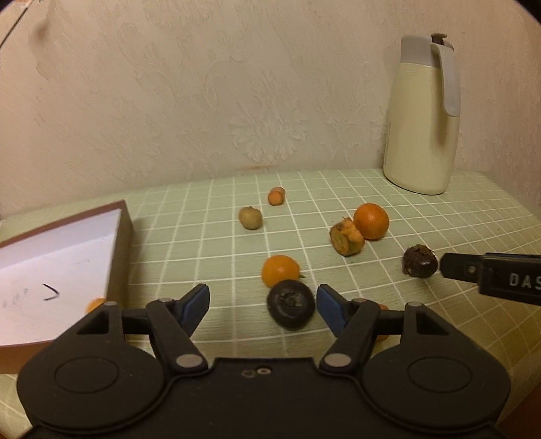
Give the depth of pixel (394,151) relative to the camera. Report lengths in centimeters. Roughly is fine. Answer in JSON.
{"estimate_cm": 37}

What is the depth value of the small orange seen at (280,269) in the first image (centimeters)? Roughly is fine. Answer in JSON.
{"estimate_cm": 21}

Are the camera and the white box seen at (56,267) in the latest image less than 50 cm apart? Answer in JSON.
{"estimate": true}

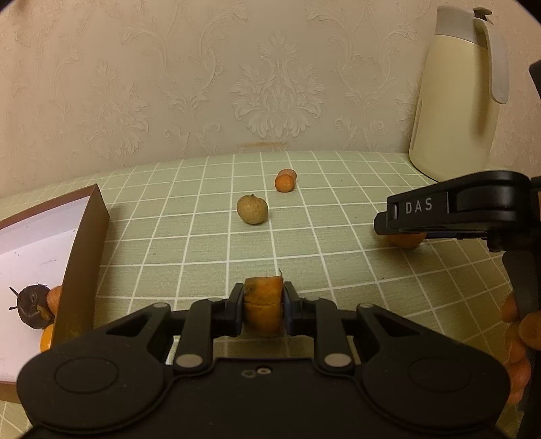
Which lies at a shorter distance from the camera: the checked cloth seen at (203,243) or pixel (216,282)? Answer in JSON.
{"estimate": "pixel (216,282)"}

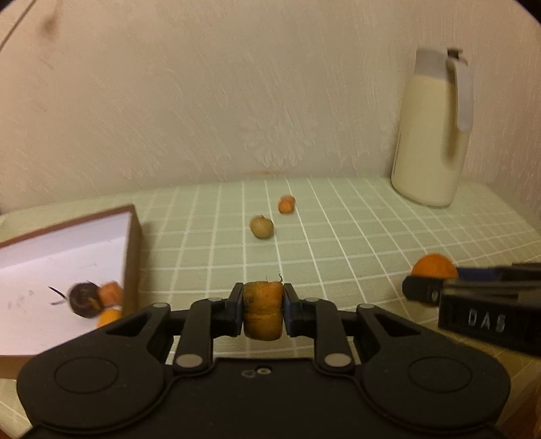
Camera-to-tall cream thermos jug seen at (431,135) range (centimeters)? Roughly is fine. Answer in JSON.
{"estimate_cm": 30}

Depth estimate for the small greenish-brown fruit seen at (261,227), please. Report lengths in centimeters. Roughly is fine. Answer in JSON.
{"estimate_cm": 29}

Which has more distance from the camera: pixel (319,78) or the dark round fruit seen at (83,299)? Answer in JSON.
{"estimate": "pixel (319,78)"}

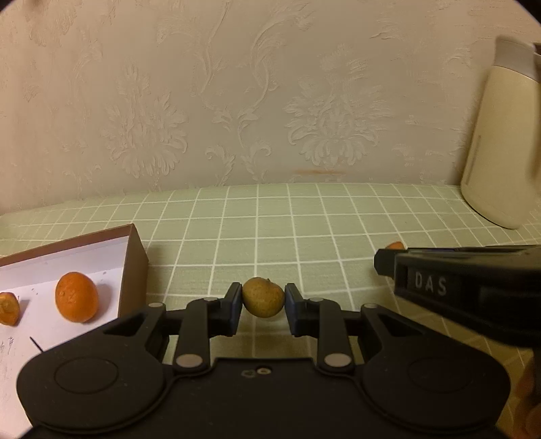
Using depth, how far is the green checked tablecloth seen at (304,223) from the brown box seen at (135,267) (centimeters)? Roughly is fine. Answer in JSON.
{"estimate_cm": 17}

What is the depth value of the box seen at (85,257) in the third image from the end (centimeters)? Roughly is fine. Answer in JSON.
{"estimate_cm": 16}

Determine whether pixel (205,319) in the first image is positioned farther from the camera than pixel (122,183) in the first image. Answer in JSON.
{"estimate": false}

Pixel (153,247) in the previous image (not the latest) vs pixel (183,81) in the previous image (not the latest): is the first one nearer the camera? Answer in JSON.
{"estimate": true}

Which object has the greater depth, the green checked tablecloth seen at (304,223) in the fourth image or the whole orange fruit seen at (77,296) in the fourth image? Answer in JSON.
{"estimate": "green checked tablecloth"}

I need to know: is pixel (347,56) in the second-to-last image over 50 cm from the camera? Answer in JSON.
{"estimate": false}

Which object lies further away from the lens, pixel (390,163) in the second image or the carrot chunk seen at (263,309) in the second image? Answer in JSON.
{"estimate": "pixel (390,163) in the second image"}

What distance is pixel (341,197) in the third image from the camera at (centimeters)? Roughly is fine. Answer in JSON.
{"estimate_cm": 38}

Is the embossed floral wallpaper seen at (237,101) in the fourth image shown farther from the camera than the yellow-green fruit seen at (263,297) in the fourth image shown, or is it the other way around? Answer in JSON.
{"estimate": "embossed floral wallpaper"}

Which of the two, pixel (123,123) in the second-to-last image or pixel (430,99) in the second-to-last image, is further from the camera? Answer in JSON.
{"estimate": "pixel (123,123) in the second-to-last image"}

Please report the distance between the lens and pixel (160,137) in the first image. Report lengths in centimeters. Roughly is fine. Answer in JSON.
{"estimate_cm": 40}

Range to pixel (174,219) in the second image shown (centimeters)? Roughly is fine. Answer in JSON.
{"estimate_cm": 24}

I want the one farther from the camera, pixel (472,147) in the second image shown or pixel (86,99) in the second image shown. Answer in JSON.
{"estimate": "pixel (86,99) in the second image shown"}

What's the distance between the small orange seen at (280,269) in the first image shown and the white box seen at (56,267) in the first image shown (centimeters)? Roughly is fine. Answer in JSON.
{"estimate_cm": 29}

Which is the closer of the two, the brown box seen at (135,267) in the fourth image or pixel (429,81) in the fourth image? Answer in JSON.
{"estimate": "brown box seen at (135,267) in the fourth image"}

